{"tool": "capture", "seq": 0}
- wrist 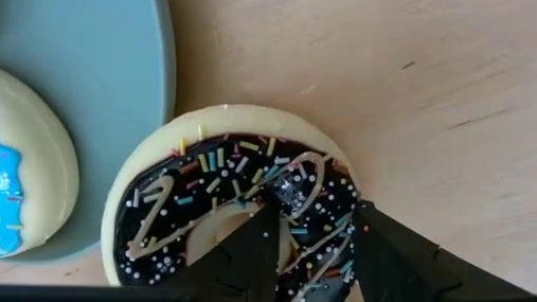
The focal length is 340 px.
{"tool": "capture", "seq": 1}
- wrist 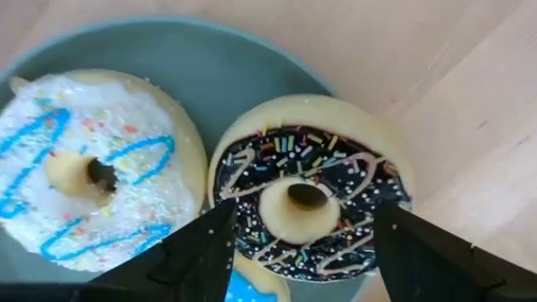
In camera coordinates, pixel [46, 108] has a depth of 11.5 centimeters.
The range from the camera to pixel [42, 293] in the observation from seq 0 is 3.5 centimeters.
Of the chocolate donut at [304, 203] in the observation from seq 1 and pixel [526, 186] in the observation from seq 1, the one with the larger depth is pixel [526, 186] in the observation from seq 1.
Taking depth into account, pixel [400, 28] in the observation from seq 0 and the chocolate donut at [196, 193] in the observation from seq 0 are 7.7 centimeters apart.
